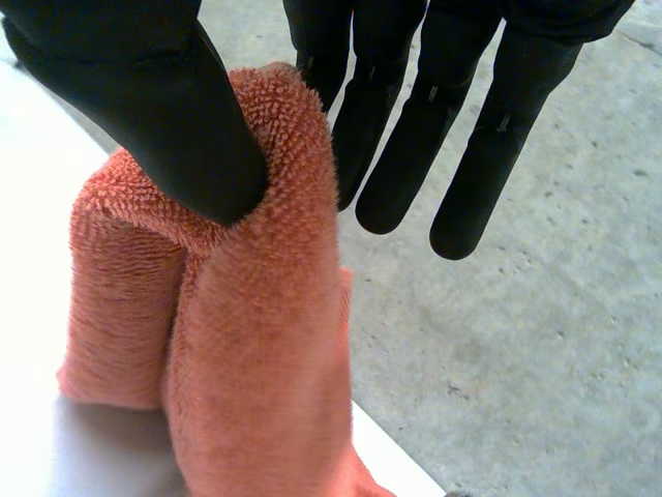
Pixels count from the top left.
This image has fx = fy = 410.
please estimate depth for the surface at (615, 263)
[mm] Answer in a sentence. The camera sees the surface at (615, 263) at a depth of 466 millimeters.
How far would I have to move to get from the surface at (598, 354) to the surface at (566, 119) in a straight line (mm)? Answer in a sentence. As the crow flies, the surface at (598, 354) to the surface at (566, 119) is 280 millimeters.
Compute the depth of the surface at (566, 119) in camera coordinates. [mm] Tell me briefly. The surface at (566, 119) sits 486 millimeters from the camera.
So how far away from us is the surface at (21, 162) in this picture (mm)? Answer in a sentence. The distance from the camera to the surface at (21, 162) comes out to 526 millimeters.
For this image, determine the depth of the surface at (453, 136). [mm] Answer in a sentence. Measured from the camera, the surface at (453, 136) is 531 millimeters away.
